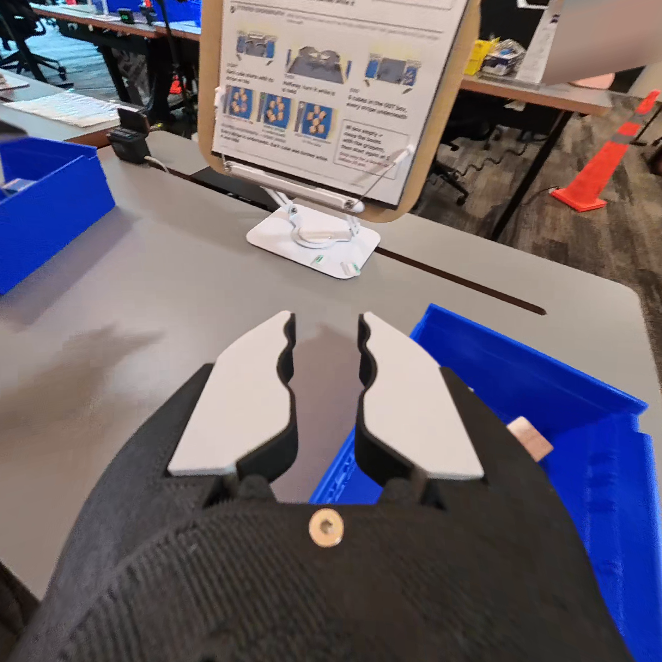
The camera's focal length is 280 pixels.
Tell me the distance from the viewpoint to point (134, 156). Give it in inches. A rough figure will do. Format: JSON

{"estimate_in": 26}

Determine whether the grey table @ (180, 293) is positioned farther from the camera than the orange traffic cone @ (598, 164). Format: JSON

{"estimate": false}

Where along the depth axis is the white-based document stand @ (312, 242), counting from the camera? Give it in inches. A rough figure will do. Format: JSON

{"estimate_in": 21}

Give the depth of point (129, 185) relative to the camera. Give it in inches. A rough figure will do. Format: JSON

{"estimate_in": 24}

